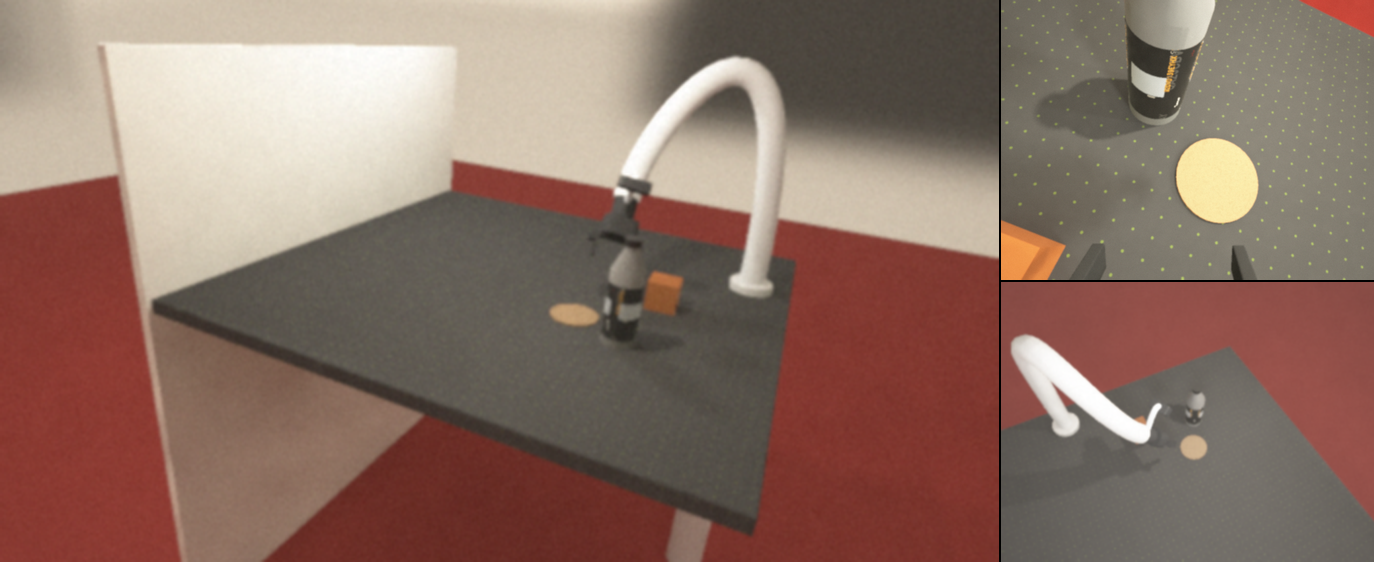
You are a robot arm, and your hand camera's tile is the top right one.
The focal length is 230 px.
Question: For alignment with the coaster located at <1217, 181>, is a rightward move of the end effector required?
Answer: Yep.

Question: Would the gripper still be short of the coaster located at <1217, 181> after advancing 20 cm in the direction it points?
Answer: Nope.

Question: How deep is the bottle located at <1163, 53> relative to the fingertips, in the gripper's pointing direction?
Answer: Around 56 mm forward.

